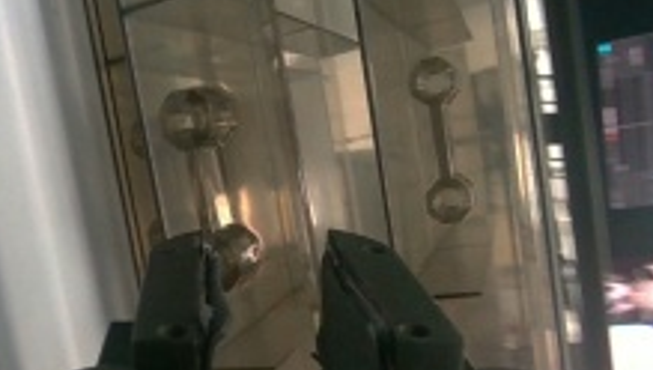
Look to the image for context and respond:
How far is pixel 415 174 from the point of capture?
13.8 centimetres

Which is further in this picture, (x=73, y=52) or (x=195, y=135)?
(x=73, y=52)

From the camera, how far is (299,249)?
0.12 m

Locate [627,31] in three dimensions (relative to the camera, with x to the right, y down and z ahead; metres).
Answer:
(0.726, -0.370, 1.794)

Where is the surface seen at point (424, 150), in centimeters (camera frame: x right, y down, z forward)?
(1.9, -0.7, 13.8)

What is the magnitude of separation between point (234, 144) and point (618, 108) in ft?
6.01

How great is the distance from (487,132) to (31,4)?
0.11m

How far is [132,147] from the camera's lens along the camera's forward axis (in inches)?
6.82

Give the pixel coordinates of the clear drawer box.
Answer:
(326, 117)

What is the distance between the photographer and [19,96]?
144mm

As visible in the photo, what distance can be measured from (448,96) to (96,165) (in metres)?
0.09

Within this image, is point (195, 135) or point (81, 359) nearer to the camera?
point (195, 135)

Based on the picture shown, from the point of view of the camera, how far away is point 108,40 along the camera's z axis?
0.571ft

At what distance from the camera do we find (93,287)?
159mm

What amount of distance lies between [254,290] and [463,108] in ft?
0.18

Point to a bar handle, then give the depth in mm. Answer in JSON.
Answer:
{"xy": [210, 174], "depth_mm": 123}

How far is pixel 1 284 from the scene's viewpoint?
13.0 cm

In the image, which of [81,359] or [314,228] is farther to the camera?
[81,359]

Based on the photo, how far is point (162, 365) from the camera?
0.239ft
